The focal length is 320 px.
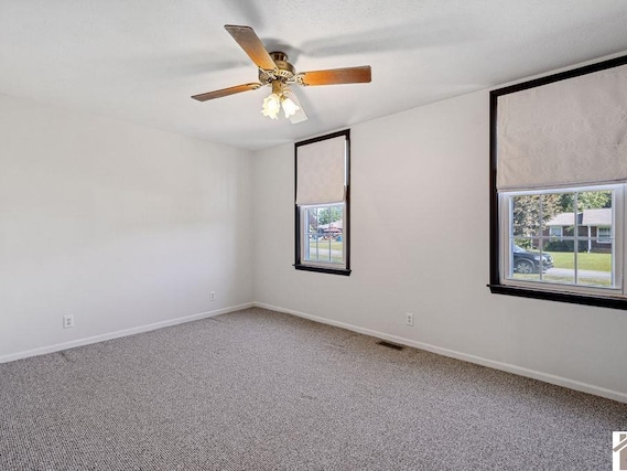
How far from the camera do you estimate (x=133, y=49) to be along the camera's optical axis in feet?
7.10

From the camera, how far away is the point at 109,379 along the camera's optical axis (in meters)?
2.56

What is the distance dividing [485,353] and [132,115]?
4.21m

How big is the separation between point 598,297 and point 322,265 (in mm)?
2733

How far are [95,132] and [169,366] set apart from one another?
2.57 m

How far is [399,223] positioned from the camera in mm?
3398

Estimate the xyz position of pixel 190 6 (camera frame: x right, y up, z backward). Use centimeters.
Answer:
(-69, 127, -177)

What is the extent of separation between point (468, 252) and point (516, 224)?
0.44 metres

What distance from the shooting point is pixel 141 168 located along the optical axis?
3770 millimetres

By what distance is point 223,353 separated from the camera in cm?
313

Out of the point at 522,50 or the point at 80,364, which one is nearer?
the point at 522,50

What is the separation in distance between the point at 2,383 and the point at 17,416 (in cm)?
67

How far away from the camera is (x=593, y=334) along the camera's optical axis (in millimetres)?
2381

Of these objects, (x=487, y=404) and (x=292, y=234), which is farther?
(x=292, y=234)

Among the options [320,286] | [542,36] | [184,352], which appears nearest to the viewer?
[542,36]

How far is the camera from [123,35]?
2022mm

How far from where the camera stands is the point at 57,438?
1.85m

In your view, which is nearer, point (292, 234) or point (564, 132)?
point (564, 132)

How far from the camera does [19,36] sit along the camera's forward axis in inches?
79.6

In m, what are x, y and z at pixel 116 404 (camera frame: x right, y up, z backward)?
(-1.37, -1.17, -2.21)

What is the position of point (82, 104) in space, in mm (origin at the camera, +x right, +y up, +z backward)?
(-2266, 1284, -3109)

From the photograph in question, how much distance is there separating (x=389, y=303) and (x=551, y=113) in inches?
86.7

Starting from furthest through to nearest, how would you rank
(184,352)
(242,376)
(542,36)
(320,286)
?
(320,286), (184,352), (242,376), (542,36)
